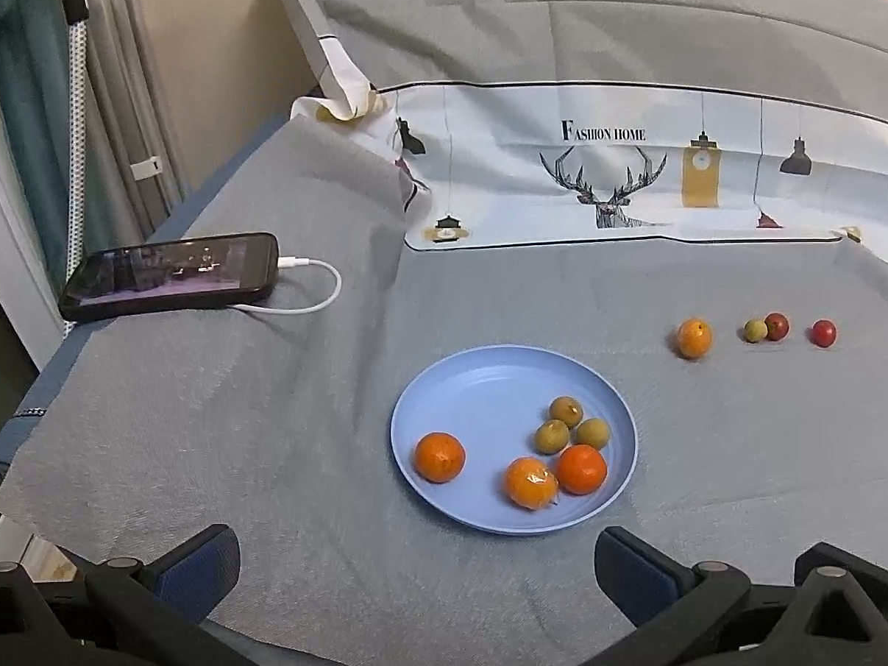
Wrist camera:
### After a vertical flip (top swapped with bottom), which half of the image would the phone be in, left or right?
Left

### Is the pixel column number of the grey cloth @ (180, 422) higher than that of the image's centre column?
No

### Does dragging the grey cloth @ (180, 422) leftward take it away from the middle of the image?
Yes

